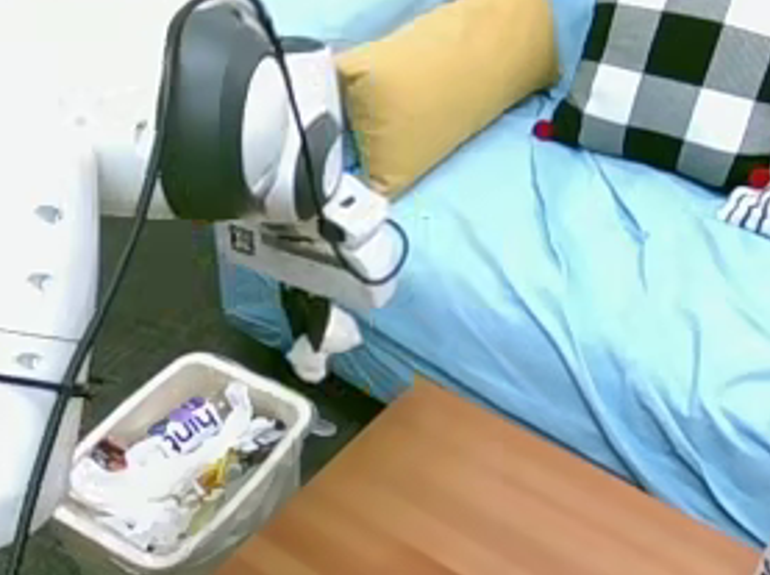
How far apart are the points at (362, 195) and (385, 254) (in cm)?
6.1
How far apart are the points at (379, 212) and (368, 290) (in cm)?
7.9
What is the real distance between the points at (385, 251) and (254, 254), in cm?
16.7
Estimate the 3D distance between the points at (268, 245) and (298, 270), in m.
0.042
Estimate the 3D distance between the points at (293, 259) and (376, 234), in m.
0.120
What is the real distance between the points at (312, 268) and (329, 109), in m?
0.199
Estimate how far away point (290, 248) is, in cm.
110.1
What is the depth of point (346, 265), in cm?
107.1
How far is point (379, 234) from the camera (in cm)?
102.2
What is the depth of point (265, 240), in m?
1.116
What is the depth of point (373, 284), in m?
1.059
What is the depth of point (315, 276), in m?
1.103
